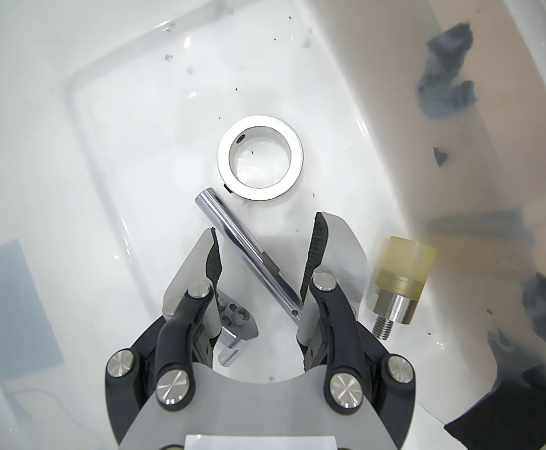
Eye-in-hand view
Distance (the yellowish cap at (x=401, y=284), the tray at (x=114, y=121)): 211 mm
3D distance between the small metal bracket at (x=231, y=334) and the shiny steel rod at (x=247, y=255): 52 mm
range to the shiny steel rod at (x=247, y=255): 153 mm
